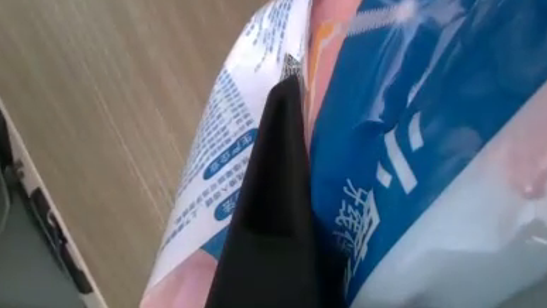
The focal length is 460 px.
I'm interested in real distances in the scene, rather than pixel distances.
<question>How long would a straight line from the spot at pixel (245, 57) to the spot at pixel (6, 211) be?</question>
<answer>about 37.1 inches</answer>
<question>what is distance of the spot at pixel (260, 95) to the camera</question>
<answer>about 5.0 inches</answer>
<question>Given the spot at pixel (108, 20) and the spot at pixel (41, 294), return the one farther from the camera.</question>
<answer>the spot at pixel (41, 294)</answer>
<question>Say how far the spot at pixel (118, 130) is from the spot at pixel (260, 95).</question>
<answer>about 10.6 inches</answer>
